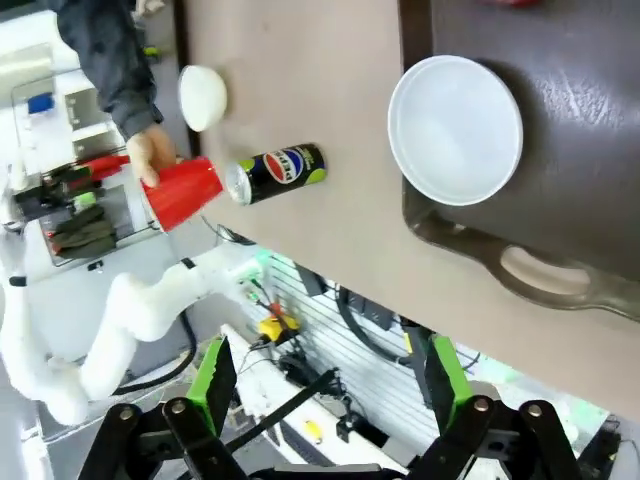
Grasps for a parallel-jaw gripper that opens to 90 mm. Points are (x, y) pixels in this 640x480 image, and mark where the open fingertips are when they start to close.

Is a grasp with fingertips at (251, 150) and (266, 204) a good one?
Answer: Yes

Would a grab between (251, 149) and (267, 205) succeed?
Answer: Yes

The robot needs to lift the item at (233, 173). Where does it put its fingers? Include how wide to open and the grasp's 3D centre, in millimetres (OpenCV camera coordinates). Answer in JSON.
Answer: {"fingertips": [[250, 148], [268, 207]], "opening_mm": 71, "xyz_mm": [-71, -80, 410]}

